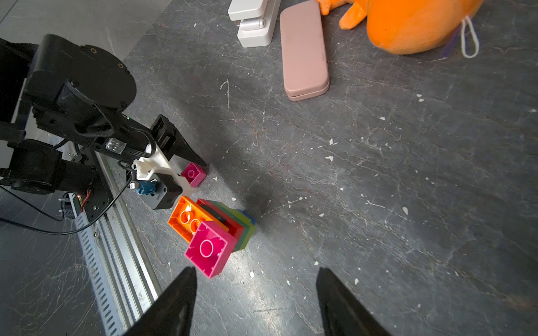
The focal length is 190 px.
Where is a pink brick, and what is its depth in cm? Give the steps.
Location: (211, 245)
Endpoints: (192, 239), (228, 259)
Size in the image = √((228 - 192)² + (259 - 239)²) = 41 px
Physical size ≈ 3.5 cm
Distance from the camera = focal length · physical size / size in the image = 190 · 3.5 / 41 = 16.2 cm
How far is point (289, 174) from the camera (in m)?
0.30
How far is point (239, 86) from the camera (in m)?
0.37
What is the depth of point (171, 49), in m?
0.47
